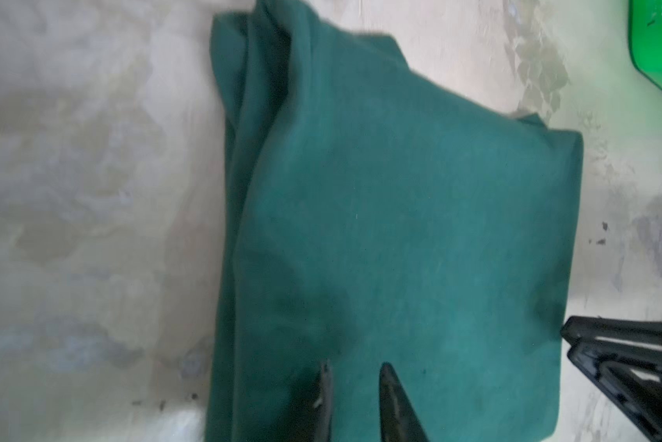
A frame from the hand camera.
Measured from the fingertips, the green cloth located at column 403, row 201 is 8 cm away.
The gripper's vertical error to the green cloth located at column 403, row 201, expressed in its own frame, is 4 cm up.
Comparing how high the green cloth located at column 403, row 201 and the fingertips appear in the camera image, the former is higher.
